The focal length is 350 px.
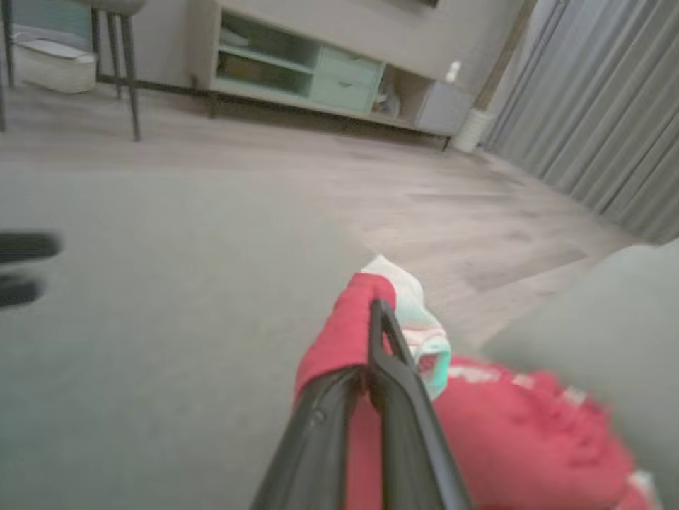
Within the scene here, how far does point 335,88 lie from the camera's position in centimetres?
213.4

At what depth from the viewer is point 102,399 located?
0.203m

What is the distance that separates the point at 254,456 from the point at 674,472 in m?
0.465

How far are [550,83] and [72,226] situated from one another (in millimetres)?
3965

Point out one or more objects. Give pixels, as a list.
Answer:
- garment (516, 439)

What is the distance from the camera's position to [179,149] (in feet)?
4.769

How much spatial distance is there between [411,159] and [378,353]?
2500mm

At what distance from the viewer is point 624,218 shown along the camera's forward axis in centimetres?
283.0

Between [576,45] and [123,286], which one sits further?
[576,45]

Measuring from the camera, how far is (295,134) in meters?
2.097

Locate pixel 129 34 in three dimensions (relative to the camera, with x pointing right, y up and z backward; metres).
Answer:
(-0.672, 0.704, -1.184)

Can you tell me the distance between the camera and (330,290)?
13.84 inches

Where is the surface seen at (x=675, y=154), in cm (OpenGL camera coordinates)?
(262.3, 79.3, -254.0)

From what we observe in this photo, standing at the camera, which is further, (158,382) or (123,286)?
(123,286)

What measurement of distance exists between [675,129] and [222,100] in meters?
3.315

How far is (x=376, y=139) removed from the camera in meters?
2.618

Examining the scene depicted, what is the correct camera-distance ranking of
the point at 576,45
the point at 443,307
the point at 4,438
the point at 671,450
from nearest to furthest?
the point at 4,438
the point at 671,450
the point at 443,307
the point at 576,45

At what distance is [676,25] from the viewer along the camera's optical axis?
2.476 meters
